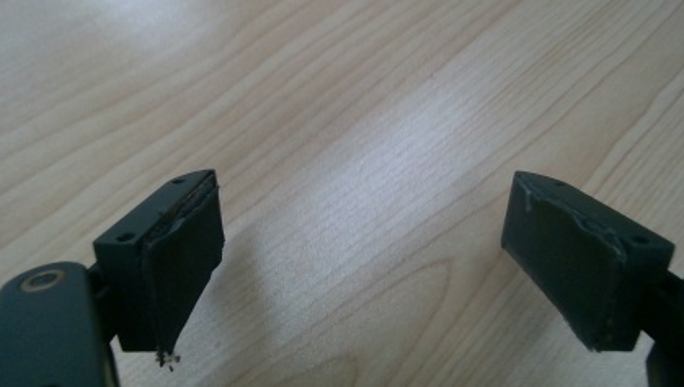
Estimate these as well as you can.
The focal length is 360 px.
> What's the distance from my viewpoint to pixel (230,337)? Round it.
Around 4 in
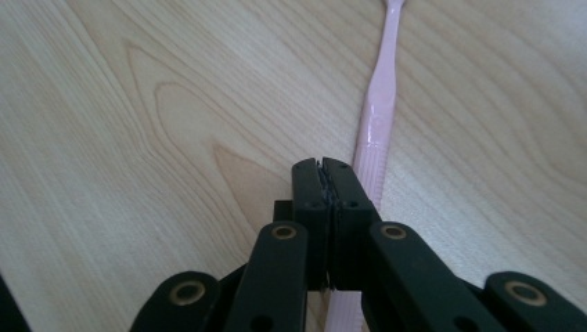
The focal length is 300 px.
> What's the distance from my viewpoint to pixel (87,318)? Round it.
Around 5 in
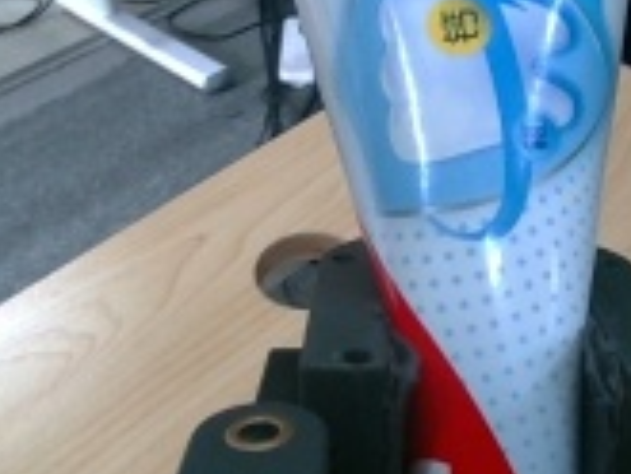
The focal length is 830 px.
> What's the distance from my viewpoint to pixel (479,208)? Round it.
Around 3 in
